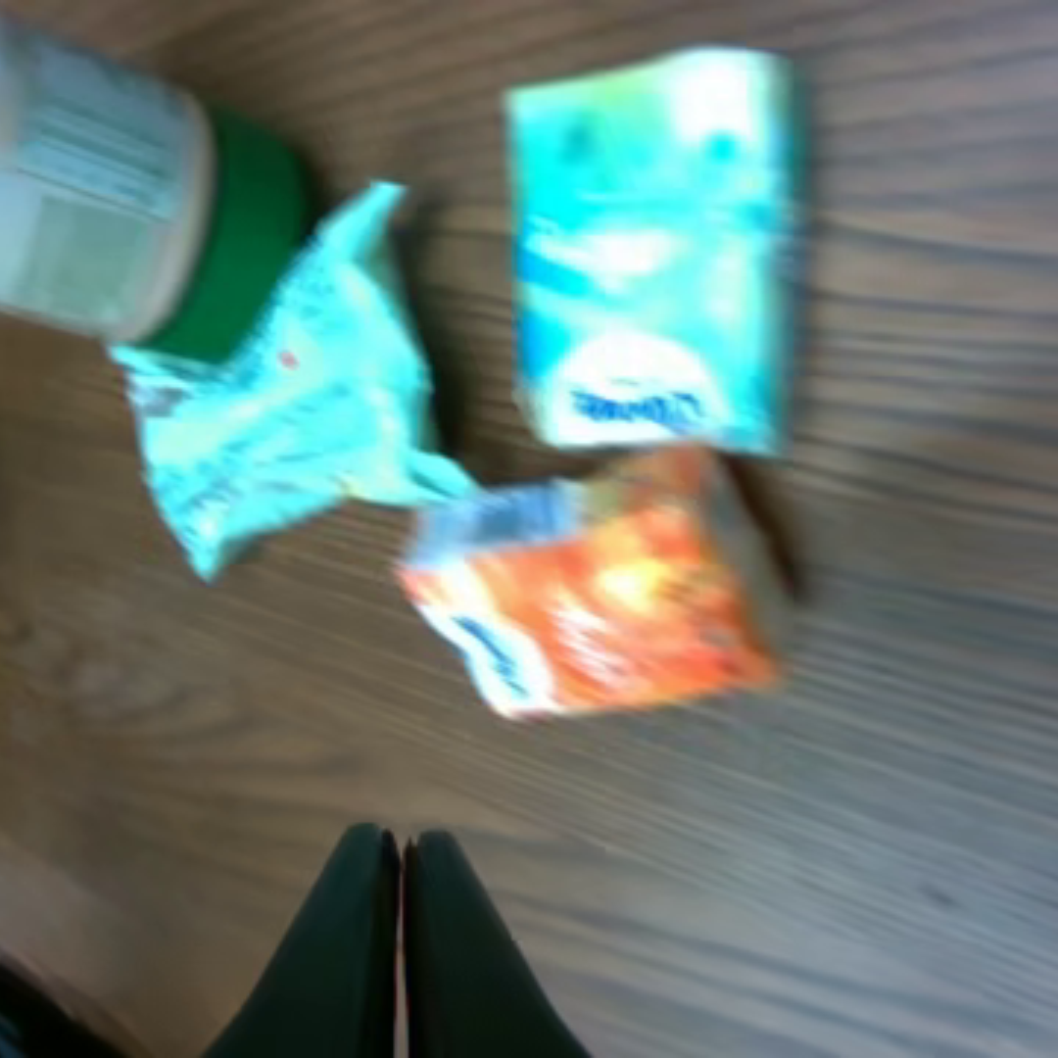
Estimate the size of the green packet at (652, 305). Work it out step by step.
Actual size ≈ 7.1 cm
Opposite edges: (652, 63), (652, 442)
Size in pixels = 442 - 63 = 379 px
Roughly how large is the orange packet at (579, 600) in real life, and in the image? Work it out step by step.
Actual size ≈ 7.4 cm
Opposite edges: (443, 634), (769, 554)
Size in pixels = √((769 - 443)² + (634 - 554)²) = 336 px
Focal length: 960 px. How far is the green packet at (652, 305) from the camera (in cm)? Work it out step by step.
Depth = focal length × actual size / size in pixels = 960 × 7.1 / 379 = 18.0 cm
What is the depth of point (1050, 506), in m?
0.179
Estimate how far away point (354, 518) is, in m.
0.281
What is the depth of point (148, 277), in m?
0.225
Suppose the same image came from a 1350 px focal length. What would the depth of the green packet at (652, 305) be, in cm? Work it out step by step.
Depth = focal length × actual size / size in pixels = 1350 × 7.1 / 379 = 25.3 cm
